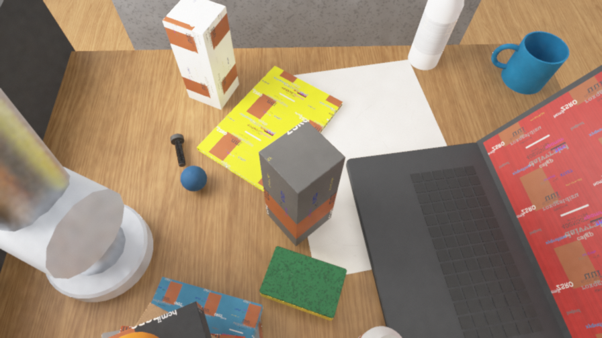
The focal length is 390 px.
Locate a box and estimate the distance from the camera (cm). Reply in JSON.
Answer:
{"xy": [300, 180], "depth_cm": 44.0}

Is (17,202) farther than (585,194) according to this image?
No

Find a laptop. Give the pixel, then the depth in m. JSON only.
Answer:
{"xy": [492, 227], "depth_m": 0.609}

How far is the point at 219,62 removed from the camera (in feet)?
2.12

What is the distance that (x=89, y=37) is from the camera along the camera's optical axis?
1656 millimetres

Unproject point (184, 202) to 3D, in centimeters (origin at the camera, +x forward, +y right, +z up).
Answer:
(63.2, -18.8, -5.4)

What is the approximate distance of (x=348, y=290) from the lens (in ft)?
1.87

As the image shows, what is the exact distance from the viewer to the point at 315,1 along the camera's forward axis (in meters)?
1.06

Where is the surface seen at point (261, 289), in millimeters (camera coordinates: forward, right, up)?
(539, -55, -166)

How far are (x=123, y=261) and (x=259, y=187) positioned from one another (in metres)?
0.23

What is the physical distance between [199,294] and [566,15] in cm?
205.6

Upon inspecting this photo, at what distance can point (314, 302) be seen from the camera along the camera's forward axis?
53.3 centimetres

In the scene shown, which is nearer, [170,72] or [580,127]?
[580,127]

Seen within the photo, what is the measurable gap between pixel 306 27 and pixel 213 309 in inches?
34.44

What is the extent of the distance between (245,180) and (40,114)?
0.38m

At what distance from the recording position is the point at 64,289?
0.53 m

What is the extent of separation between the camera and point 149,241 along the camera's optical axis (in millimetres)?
577

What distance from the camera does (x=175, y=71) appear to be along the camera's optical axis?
2.513ft

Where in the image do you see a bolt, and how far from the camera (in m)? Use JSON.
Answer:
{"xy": [179, 147], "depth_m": 0.663}

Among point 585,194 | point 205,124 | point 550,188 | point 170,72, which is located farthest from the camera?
point 170,72
